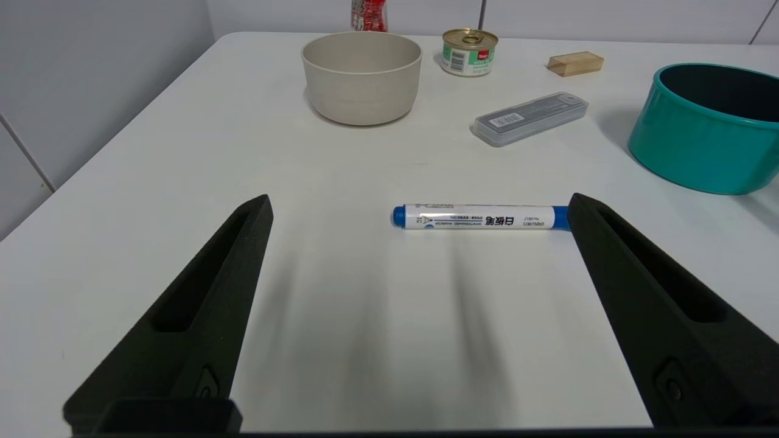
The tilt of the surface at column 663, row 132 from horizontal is 85°.
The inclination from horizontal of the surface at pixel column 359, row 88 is 78°.
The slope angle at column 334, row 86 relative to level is 81°.
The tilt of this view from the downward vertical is 49°.
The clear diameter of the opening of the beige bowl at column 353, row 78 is 10.5 cm.
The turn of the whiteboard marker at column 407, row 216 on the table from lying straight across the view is 0°.
